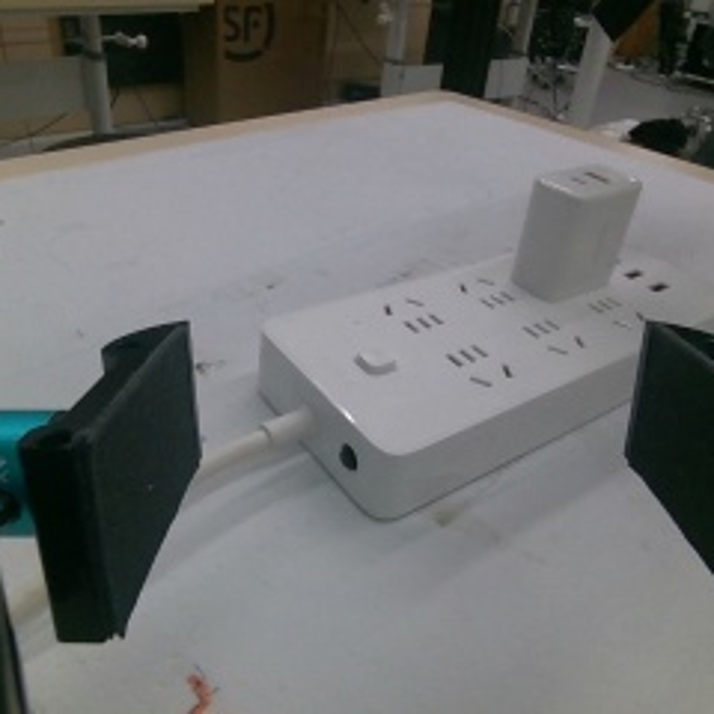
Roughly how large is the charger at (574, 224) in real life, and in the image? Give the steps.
Physical size ≈ 6.2 cm
Edges: (549, 302), (594, 166)
Size in the image = √((594 - 549)² + (302 - 166)²) = 143 px
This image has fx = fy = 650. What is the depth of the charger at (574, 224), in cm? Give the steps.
Distance from the camera = focal length × physical size / size in the image = 650 × 6.2 / 143 = 28.2 cm
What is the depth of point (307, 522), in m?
0.208
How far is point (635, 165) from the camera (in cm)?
57.9
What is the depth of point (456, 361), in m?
0.238
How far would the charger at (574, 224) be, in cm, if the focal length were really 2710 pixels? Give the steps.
Distance from the camera = focal length × physical size / size in the image = 2710 × 6.2 / 143 = 117.5 cm
